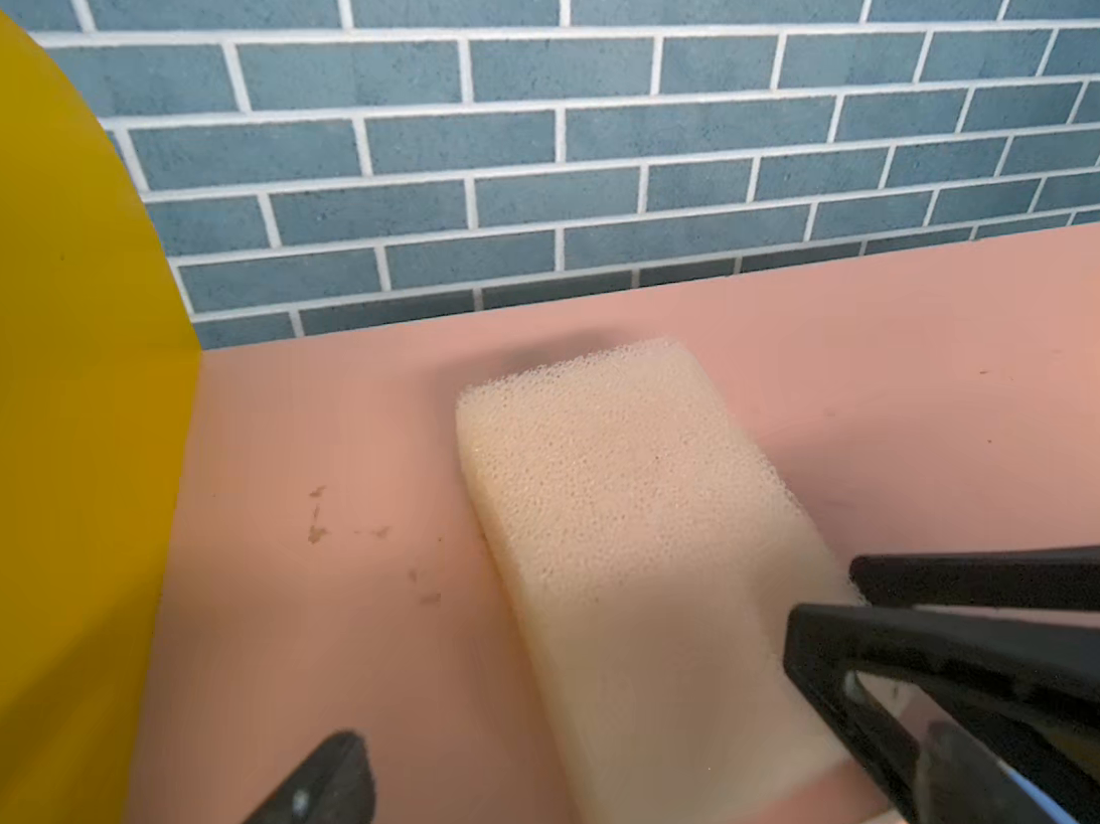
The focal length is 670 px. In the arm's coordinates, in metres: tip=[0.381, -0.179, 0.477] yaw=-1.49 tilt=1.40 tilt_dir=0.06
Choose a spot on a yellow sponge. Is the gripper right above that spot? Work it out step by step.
Yellow sponge: pixel (658, 548)
Going straight down, the gripper lands: below the image
Error right in the image ≈ 0.008 m
Error up in the image ≈ 0.054 m
Image right, in the arm's axes = (cos(yaw), sin(yaw)) = (cos(-1.49), sin(-1.49)) = (0.081, -0.997)
Image up, in the arm's axes = (-sin(yaw), cos(yaw)) = (0.997, 0.081)
Move = error right × image right + error up × image up = 0.008 × (0.081, -0.997) + 0.054 × (0.997, 0.081) = (0.054, -0.004) m
New position = tip + move = (0.381, -0.179) + (0.054, -0.004) = (0.435, -0.183) m
Distance to move = √(0.054² + (-0.004)²) = 0.054 m
Lined up (within 0.02 m)? 0.054 ≥ 0.02, so no
